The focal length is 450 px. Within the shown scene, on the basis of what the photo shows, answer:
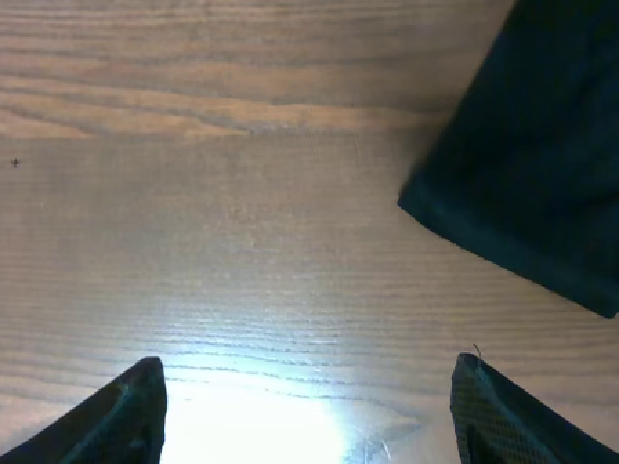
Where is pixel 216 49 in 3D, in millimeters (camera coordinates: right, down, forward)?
(-62, -123, 298)

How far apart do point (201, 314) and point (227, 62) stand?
16.6 cm

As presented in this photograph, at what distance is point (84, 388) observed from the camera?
28.9cm

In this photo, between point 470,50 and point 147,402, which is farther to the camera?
point 470,50

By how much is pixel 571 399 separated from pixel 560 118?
170mm

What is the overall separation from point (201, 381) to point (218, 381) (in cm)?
1.2

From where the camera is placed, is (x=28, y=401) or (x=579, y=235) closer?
(x=579, y=235)

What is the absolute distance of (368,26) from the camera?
11.46 inches

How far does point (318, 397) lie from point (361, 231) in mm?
107

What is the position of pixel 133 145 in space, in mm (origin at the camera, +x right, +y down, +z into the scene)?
(-118, -58, 298)

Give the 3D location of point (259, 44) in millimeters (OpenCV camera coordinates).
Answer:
(-33, -124, 296)

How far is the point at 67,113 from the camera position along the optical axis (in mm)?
302

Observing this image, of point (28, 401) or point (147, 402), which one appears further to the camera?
point (28, 401)

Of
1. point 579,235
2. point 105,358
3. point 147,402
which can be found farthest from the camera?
point 105,358

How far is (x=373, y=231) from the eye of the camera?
11.16 inches

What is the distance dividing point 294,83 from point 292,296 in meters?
0.14

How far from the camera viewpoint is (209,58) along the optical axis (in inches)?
11.72

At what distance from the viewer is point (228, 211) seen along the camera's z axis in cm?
29.1

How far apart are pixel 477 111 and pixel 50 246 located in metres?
0.29

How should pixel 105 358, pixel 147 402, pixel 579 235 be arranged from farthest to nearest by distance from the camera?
pixel 105 358 → pixel 579 235 → pixel 147 402

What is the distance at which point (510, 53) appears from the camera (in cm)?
27.9

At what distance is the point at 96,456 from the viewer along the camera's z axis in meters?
0.07

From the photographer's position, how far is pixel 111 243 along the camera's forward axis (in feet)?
0.97
